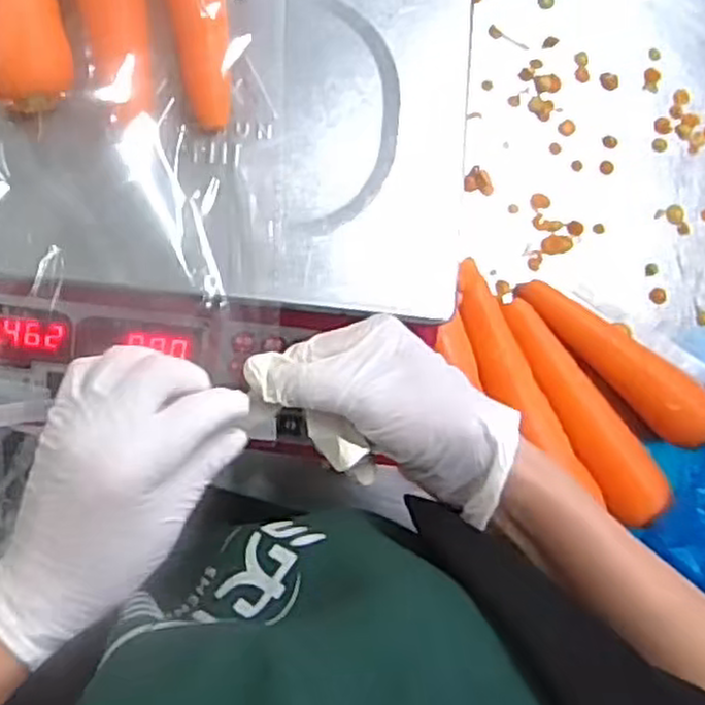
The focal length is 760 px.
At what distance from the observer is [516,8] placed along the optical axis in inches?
22.13

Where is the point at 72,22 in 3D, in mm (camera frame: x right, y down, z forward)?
(-148, -175, 367)

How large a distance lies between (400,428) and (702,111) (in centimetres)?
38.8

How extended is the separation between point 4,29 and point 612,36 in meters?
0.44

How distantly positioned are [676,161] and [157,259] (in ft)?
1.29

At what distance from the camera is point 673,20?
586 mm

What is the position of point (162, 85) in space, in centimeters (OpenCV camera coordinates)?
(-10.5, -14.8, 39.4)

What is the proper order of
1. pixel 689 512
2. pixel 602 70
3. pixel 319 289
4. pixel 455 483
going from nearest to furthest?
pixel 455 483 < pixel 319 289 < pixel 689 512 < pixel 602 70

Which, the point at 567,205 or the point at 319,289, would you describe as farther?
the point at 567,205

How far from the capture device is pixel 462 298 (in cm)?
51.8

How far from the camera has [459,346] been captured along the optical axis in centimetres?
51.6

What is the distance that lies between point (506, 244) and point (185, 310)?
0.25 meters

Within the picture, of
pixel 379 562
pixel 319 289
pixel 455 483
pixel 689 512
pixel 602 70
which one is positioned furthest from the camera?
pixel 602 70

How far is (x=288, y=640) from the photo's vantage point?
24.7cm

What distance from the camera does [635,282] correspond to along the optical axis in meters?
0.57

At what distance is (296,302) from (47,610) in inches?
7.69

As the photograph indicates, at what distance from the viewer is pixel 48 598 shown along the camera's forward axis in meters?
0.31

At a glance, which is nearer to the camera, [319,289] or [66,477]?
[66,477]

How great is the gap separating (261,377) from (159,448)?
0.256 ft

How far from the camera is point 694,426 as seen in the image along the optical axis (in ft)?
1.73

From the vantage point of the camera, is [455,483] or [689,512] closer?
[455,483]

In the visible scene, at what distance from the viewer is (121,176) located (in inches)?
15.22

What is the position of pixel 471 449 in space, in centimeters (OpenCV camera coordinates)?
(4.9, 4.1, 35.8)
